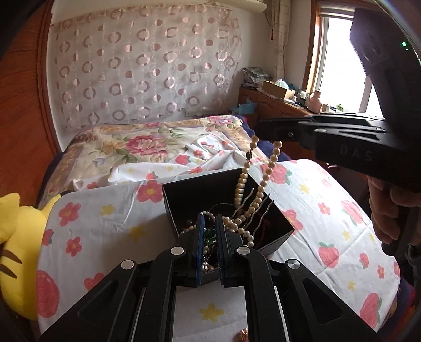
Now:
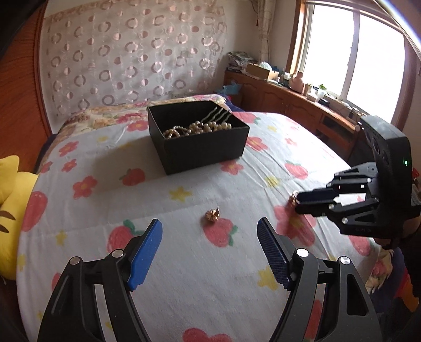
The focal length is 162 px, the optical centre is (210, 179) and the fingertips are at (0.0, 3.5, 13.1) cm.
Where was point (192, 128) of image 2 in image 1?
[225, 222]
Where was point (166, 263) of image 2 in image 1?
out of view
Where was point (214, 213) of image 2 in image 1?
[247, 333]
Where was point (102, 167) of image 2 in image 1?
[113, 263]
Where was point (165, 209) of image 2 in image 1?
[196, 330]
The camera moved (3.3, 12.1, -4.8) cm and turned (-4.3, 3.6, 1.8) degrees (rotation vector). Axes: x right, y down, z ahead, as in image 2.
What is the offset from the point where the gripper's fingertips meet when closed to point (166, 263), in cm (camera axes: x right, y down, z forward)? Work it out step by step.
Match in image 1: out of view, so can't triangulate
Depth by eye ≈ 13.1 cm
Right of the camera ≈ -4.0 cm
Down from the camera ≈ 7.8 cm
From the fingertips = (right, down, depth) - fingertips = (-4.0, 7.8, 13.1) - (0.0, 3.5, 13.1) = (-4.0, 4.3, 0.0) cm
Would the fingertips close on that exact spot? no
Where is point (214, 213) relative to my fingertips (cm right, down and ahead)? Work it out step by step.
Match in image 1: (247, 333)
Lens distortion: too large to triangulate
Depth by eye ≈ 17.3 cm
Right of the camera = (x - centre x) · depth / focal length = (214 - 210) · 17.3 / 162 = 0.4 cm
Down from the camera = (y - centre y) · depth / focal length = (213 - 179) · 17.3 / 162 = 3.6 cm
From the fingertips = (right, down, depth) - fingertips = (0.4, 3.6, 17.3) - (0.0, 3.5, 13.1) = (0.4, 0.1, 4.2) cm
Would the fingertips close on that exact spot? no
